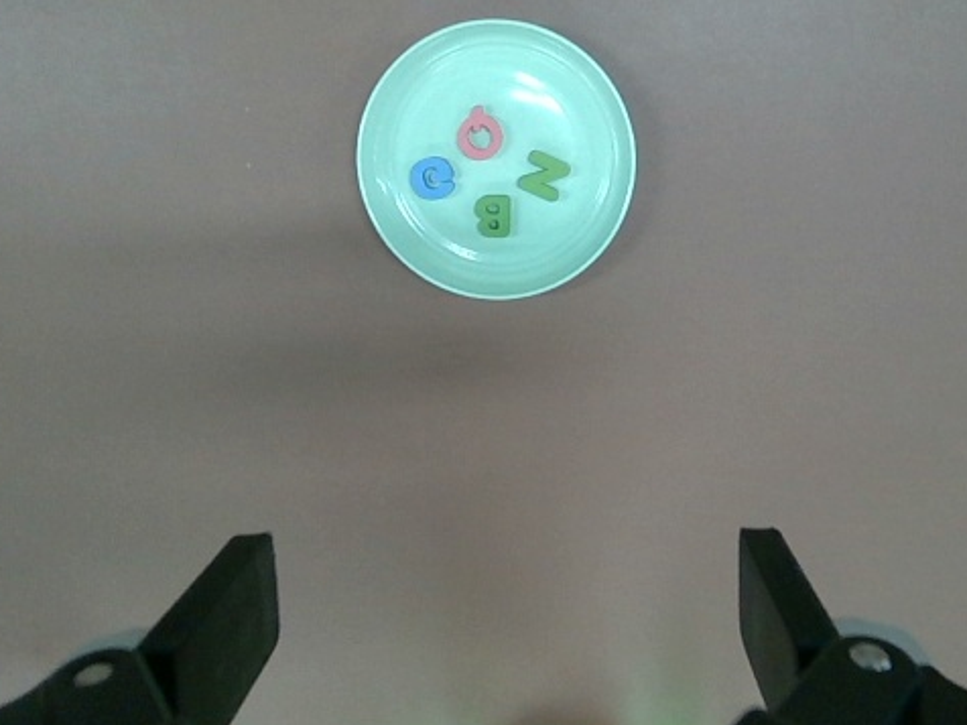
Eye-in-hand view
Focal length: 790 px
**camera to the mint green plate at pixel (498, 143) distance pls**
57.7 cm

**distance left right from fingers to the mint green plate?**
left 3.0 cm

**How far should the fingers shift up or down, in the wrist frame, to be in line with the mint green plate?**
up 9.6 cm

